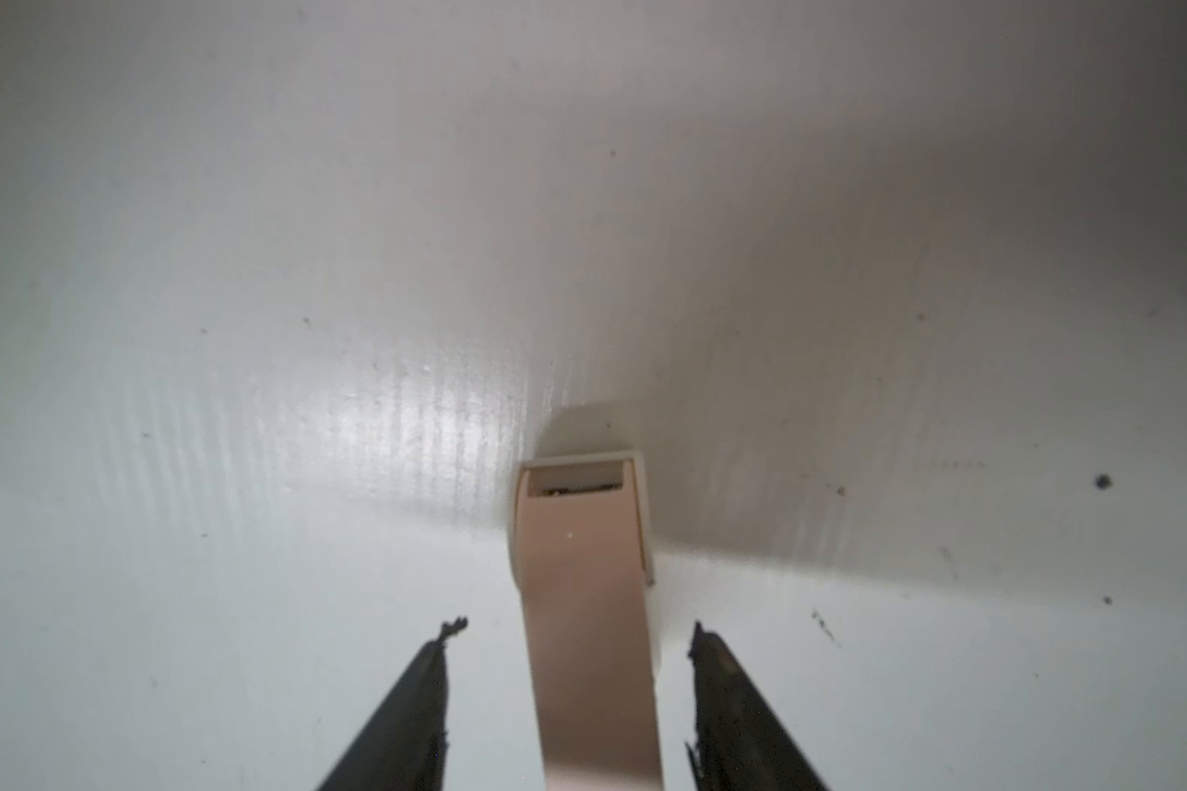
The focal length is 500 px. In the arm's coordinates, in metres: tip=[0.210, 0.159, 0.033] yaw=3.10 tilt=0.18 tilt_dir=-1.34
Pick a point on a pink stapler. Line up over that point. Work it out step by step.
Pink stapler: pixel (581, 567)
Where the gripper would land: (565, 670)
Gap right in the picture ≈ 0.002 m
Gap up in the picture ≈ 0.023 m
Picture right, in the arm's axes = (cos(yaw), sin(yaw)) = (cos(3.10), sin(3.10)) = (-0.999, 0.042)
Picture up, in the arm's axes = (-sin(yaw), cos(yaw)) = (-0.042, -0.999)
Move = gap right × picture right + gap up × picture up = 0.002 × (-0.999, 0.042) + 0.023 × (-0.042, -0.999) = (-0.003, -0.023) m
Goal = tip + move = (0.210, 0.159) + (-0.003, -0.023) = (0.207, 0.136) m
Length of the move = √((-0.003)² + (-0.023)²) = 0.023 m
Lined up before moving (within 0.02 m)? 0.023 ≥ 0.02, so no
